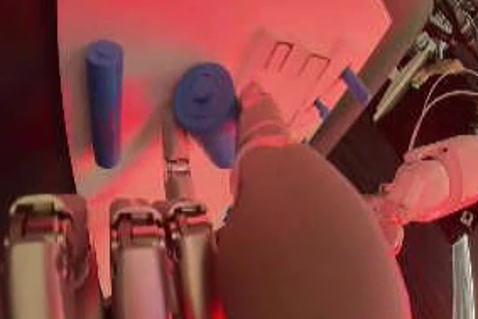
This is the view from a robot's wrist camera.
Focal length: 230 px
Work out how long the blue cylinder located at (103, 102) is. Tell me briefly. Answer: Roughly 4.8 centimeters at its longest.
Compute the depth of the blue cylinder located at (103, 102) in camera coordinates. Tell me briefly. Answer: It's roughly 7.8 centimeters from the lens.
